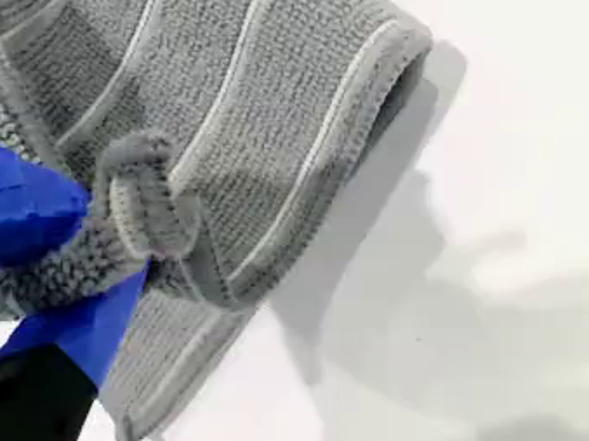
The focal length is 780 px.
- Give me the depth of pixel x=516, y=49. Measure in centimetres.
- Pixel x=516, y=49 sits about 16.3 centimetres away.
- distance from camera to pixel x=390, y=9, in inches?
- Roughly 6.3 inches from the viewpoint.
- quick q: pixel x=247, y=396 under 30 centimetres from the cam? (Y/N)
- Y
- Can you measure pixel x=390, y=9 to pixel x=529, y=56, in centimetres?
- They're about 2.9 centimetres apart.
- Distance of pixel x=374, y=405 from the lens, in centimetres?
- About 20.3 centimetres.
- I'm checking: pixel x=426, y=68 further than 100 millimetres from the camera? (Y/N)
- Y
